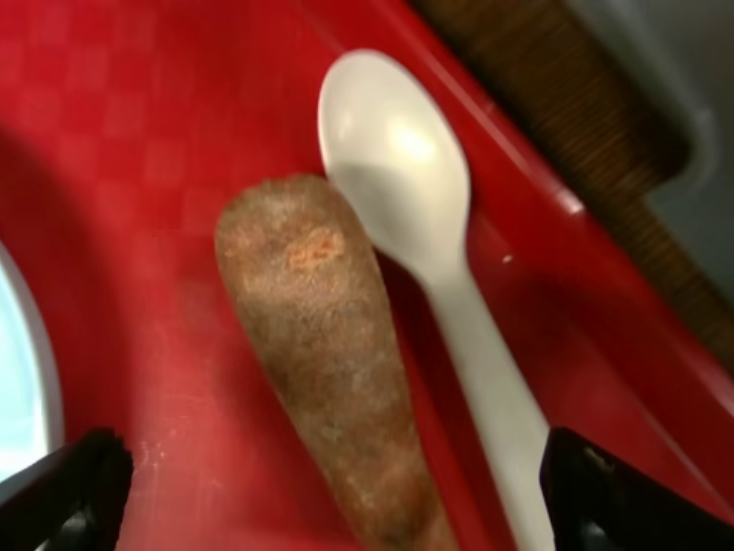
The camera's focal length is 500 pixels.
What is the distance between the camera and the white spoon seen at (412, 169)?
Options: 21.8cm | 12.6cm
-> 12.6cm
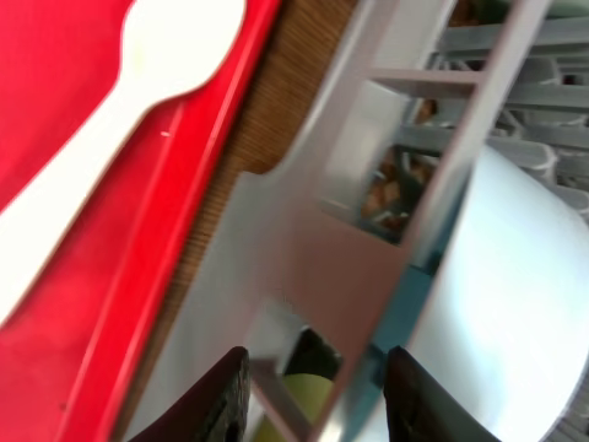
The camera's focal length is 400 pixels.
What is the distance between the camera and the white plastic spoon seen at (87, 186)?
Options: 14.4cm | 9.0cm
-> 14.4cm
